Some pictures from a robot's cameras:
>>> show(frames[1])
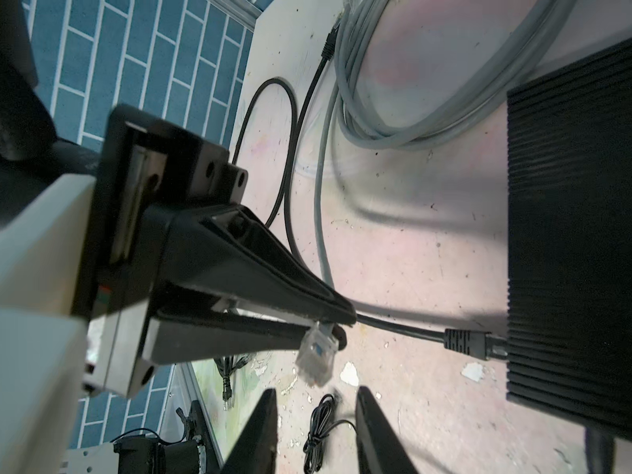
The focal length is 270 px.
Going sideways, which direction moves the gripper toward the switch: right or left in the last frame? right
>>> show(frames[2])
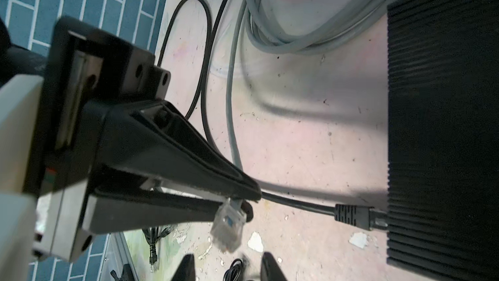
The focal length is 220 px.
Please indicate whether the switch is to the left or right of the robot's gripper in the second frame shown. right
